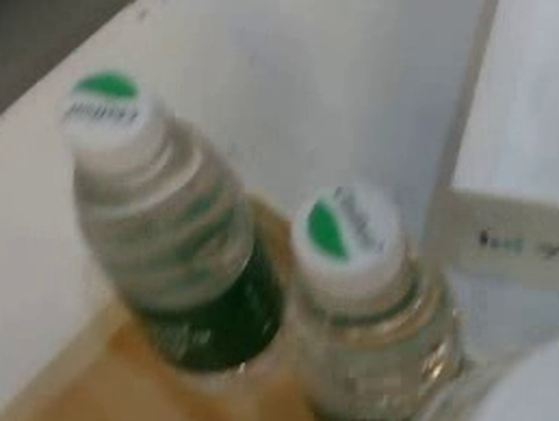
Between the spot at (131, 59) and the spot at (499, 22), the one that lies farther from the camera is the spot at (131, 59).
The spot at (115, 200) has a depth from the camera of 0.43 metres.
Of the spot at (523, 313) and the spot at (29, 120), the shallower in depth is the spot at (523, 313).
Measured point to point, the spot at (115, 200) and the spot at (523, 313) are 0.21 metres apart.
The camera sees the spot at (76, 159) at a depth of 0.42 metres.
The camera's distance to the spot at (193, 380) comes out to 0.54 metres.
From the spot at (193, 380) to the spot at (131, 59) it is 0.19 metres.
